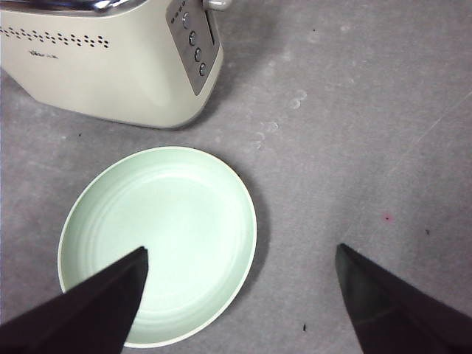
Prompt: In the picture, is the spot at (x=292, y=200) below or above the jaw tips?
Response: Above

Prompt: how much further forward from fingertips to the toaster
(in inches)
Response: 8.4 inches

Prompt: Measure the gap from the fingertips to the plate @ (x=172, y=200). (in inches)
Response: 10.1 inches

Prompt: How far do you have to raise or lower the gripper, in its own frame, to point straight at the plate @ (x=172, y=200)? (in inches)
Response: Down 3.4 inches

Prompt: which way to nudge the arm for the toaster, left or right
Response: Left

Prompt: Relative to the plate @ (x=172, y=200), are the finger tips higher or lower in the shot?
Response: Lower

